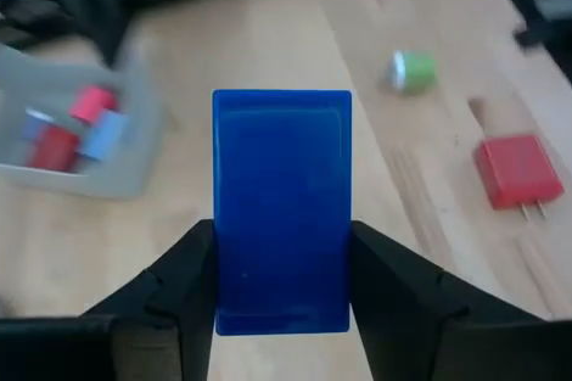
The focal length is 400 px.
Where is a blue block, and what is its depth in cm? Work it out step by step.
Position in the image: (281, 129)
Edges: (282, 90), (282, 332)
Size in pixels = 332 - 90 = 242 px
Actual size ~ 6.0 cm
Depth = focal length * actual size / size in pixels = 400 * 6.0 / 242 = 9.9 cm
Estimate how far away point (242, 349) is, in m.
0.318
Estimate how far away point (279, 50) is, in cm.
42.4
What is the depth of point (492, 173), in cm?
31.6
